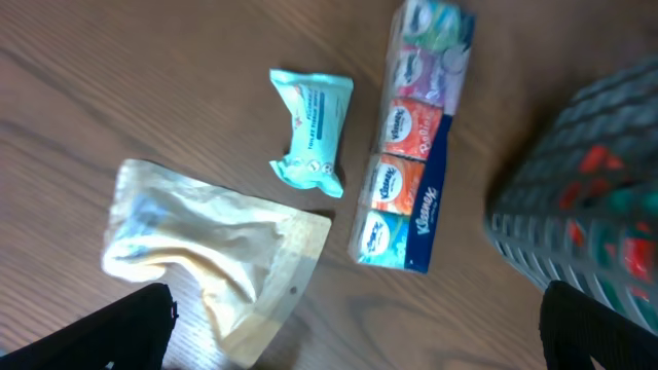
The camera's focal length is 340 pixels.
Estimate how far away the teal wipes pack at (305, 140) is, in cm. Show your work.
Physical size ≈ 11.9 cm
Opposite edges: (301, 188), (312, 74)
Apparent size = √((312 − 301)² + (188 − 74)²) = 115 px
Distance = focal length × physical size ÷ apparent size = 340 × 11.9 ÷ 115 = 35.2 cm
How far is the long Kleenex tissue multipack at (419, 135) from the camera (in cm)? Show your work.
Physical size ≈ 6.5 cm
Opposite edges: (379, 128), (447, 141)
Apparent size = √((447 − 379)² + (141 − 128)²) = 69 px
Distance = focal length × physical size ÷ apparent size = 340 × 6.5 ÷ 69 = 32.0 cm
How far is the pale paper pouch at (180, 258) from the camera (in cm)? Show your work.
Physical size ≈ 19.4 cm
Opposite edges: (105, 235), (299, 296)
Apparent size = √((299 − 105)² + (296 − 235)²) = 203 px
Distance = focal length × physical size ÷ apparent size = 340 × 19.4 ÷ 203 = 32.5 cm
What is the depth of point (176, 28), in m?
0.357
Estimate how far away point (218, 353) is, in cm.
35.6
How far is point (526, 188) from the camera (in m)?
0.301
